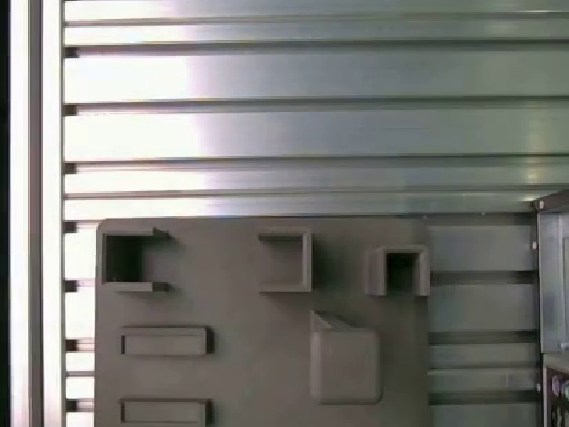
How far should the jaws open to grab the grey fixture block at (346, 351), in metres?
Best guess: 0.027 metres.
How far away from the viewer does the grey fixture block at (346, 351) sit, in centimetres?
The camera is 21.9 centimetres from the grey fixture block at (346, 351).
